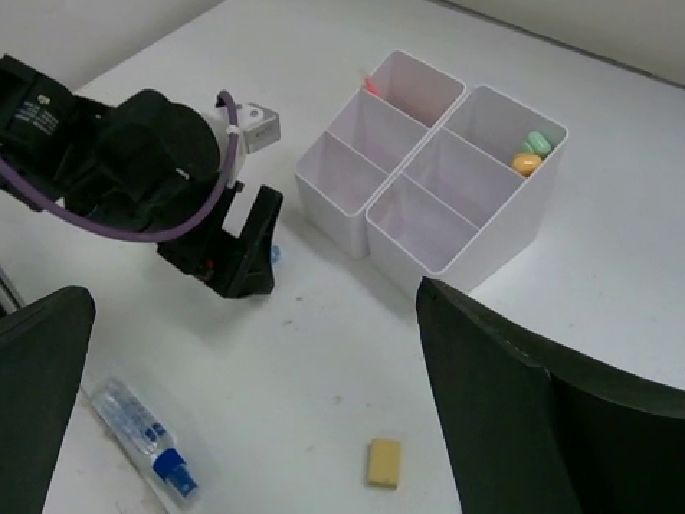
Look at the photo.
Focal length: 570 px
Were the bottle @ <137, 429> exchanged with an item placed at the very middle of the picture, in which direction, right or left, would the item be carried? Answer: left
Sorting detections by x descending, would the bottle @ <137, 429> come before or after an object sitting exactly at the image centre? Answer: after
